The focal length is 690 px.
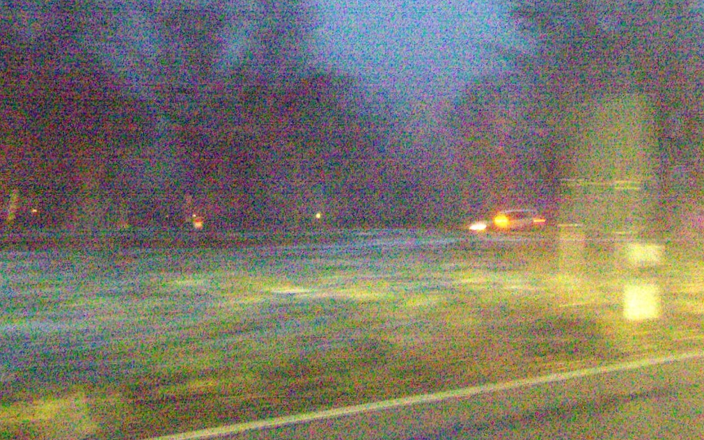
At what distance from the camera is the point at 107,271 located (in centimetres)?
1202

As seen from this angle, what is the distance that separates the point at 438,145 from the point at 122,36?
42.5ft

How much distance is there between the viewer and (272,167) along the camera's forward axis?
75.1 ft

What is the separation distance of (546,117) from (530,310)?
957 centimetres

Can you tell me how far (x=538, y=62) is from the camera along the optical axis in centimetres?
1544

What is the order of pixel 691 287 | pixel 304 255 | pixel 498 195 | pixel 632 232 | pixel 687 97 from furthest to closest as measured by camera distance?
1. pixel 498 195
2. pixel 687 97
3. pixel 304 255
4. pixel 691 287
5. pixel 632 232

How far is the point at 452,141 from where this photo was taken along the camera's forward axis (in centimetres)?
2652

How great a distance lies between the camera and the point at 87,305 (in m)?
7.91

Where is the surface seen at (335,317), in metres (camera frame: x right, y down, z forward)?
(-0.16, 1.00, 7.48)

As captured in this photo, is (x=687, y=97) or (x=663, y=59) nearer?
(x=663, y=59)

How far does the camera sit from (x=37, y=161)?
24.5 m

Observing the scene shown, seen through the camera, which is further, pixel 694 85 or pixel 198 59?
pixel 694 85

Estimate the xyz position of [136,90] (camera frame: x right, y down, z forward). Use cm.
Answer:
(-584, -340, 1919)

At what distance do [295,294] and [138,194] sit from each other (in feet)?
184

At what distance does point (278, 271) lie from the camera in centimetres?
1192

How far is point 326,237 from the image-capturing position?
20.7 metres

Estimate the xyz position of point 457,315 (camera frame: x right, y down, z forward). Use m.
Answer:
(1.18, 1.01, 7.53)

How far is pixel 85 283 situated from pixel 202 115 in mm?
9853

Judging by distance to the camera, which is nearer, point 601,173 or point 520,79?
point 601,173

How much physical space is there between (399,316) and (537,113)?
10653 millimetres

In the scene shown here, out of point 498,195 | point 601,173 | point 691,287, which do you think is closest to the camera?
point 601,173

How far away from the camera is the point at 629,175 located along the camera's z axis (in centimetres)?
839

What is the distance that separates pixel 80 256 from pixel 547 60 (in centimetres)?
1099
